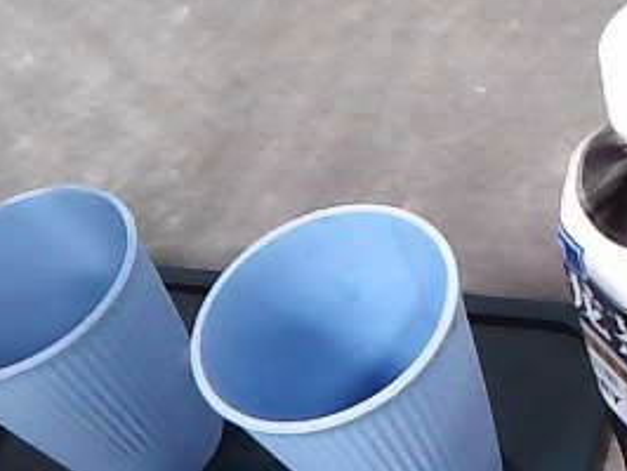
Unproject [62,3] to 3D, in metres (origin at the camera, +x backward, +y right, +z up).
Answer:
(-0.711, -0.156, 0.146)

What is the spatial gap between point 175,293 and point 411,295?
0.575 ft

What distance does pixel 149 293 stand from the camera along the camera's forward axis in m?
0.38

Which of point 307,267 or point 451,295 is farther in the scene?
point 307,267

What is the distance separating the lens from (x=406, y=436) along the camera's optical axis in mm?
302

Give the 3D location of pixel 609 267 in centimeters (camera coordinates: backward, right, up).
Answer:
(-21.2, 6.0, -0.6)

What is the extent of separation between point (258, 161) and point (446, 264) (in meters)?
0.25

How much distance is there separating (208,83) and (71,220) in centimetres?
22.0

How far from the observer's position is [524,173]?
47.4 cm

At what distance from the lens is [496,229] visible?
458 millimetres

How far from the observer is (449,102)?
0.52 metres

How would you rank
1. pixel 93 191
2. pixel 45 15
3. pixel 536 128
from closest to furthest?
pixel 93 191 → pixel 536 128 → pixel 45 15

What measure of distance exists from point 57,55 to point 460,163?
29.2 centimetres

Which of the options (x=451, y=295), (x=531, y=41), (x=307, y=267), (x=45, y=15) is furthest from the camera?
(x=45, y=15)

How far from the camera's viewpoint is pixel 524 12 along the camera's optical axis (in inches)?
21.58

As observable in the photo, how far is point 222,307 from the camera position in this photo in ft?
1.11

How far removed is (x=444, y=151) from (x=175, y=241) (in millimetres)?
136

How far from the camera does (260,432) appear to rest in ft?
0.97

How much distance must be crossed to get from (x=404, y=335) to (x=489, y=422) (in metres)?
0.04

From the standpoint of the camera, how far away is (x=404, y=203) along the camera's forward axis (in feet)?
1.60

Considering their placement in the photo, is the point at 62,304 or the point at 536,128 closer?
the point at 62,304

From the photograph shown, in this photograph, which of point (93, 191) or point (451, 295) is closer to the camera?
point (451, 295)

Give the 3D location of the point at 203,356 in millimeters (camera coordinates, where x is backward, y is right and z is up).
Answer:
(-324, -32, -36)
